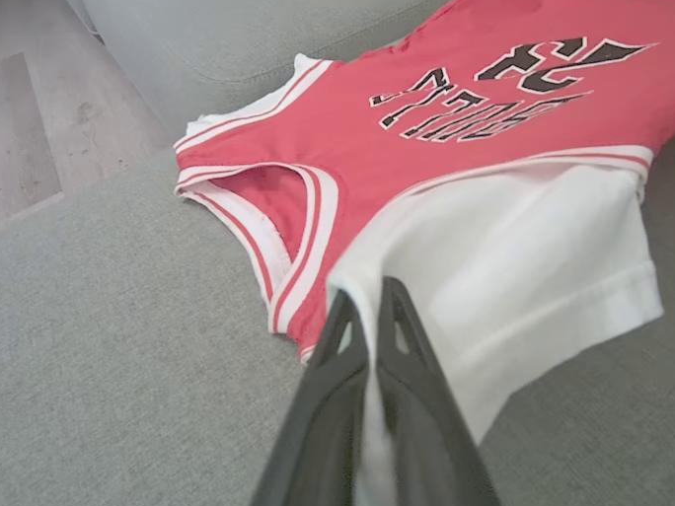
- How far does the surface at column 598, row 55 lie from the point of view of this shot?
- Around 30.1 centimetres
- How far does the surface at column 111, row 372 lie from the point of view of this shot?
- Around 25.0 centimetres
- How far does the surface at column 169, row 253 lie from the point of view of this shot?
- Around 30.4 centimetres
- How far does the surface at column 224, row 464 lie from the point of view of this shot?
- Around 20.4 centimetres
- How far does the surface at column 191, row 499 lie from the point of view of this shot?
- Around 19.7 centimetres
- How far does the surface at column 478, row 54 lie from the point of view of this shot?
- Around 36.0 centimetres
